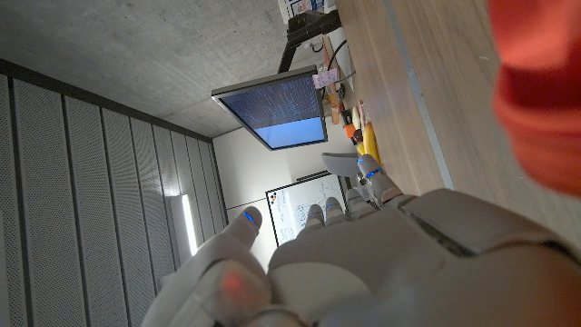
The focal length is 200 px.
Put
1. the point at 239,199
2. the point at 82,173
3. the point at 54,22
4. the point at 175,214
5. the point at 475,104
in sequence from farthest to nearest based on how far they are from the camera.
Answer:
the point at 239,199, the point at 175,214, the point at 82,173, the point at 54,22, the point at 475,104

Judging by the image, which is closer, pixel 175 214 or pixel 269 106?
pixel 269 106

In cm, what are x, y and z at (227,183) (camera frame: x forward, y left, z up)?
(252.1, 80.4, -10.9)

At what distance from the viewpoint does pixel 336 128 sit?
226.7cm

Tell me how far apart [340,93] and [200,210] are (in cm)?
170.9

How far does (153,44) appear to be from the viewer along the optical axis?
45.44 inches

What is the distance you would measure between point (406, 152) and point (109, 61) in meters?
1.613

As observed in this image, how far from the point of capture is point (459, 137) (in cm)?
19.6

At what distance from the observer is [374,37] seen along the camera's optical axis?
34.5cm

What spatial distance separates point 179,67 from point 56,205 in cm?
99.0

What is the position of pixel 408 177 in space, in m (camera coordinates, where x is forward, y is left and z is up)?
(0.362, -0.210, -0.007)

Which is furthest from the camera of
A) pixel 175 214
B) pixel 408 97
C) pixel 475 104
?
pixel 175 214

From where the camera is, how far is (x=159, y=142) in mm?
1802

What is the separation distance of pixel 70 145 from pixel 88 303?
0.819 meters

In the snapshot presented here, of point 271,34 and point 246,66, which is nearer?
point 271,34

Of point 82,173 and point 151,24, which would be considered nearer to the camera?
point 151,24

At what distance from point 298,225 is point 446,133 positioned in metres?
1.898

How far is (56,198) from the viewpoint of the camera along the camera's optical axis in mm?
1059

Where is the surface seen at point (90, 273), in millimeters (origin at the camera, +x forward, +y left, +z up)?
(1104, 1104, -506)

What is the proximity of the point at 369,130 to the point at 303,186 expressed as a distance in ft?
4.612

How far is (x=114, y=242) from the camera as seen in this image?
125.8 cm

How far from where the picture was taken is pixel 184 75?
145.7cm

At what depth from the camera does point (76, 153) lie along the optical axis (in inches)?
47.12
